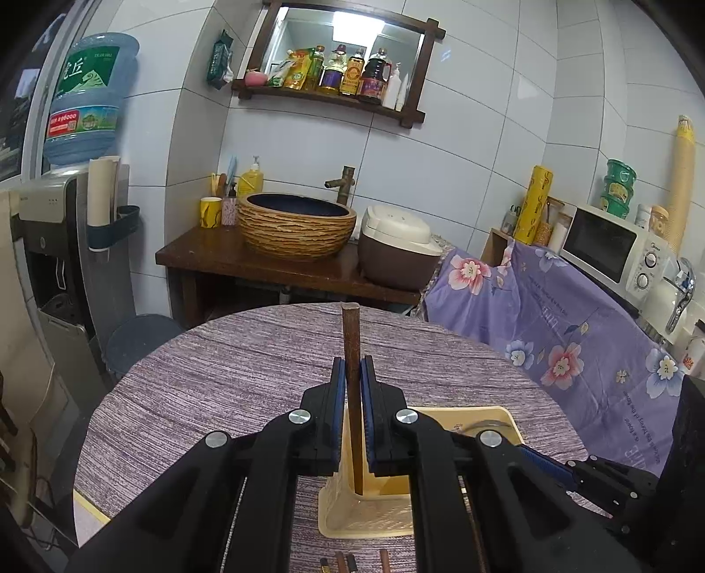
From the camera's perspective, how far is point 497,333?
801 mm

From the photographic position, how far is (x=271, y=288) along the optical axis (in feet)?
3.512

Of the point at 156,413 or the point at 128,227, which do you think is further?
the point at 128,227

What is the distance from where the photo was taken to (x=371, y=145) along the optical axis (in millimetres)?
975

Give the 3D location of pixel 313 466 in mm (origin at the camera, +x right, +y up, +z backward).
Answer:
(-11, -49, -66)

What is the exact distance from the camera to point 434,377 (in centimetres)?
44.4

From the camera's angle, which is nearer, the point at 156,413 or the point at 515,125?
the point at 156,413

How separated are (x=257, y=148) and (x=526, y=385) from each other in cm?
117.9

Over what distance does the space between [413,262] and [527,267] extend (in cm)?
58.3

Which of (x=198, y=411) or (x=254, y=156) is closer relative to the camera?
(x=198, y=411)

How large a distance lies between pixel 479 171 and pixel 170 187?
1.230 m

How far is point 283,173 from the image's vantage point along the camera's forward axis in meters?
0.993

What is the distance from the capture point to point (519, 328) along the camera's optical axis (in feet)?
2.893

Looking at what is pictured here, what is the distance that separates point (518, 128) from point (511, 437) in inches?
54.45

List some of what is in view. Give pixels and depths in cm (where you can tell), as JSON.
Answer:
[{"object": "floral-covered counter", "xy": [564, 325], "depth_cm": 68.6}, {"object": "microwave", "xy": [617, 247]}, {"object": "brown chopstick", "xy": [351, 335], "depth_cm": 11.6}, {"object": "cream utensil holder", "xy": [493, 416], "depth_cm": 19.1}, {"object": "basin stand", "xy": [294, 225], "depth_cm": 67.4}]

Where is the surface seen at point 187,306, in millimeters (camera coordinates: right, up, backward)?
(-524, -32, -740)

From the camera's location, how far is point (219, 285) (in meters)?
0.898

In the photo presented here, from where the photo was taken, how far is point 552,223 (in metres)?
0.917
